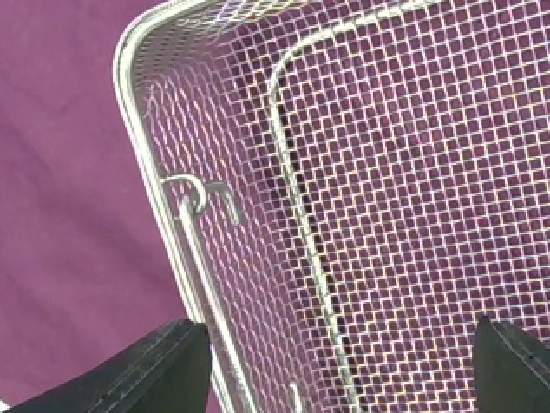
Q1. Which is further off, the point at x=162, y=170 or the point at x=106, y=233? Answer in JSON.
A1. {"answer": "point at x=106, y=233"}

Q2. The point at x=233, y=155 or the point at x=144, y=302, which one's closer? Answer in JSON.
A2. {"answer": "point at x=233, y=155"}

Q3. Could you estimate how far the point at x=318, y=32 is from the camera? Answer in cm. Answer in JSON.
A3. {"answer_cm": 28.6}

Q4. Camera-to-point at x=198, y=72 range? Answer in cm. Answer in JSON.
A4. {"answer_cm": 29.2}

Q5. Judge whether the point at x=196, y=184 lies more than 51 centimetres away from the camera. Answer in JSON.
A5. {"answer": false}

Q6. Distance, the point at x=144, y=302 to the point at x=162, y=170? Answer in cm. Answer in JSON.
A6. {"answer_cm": 12.6}

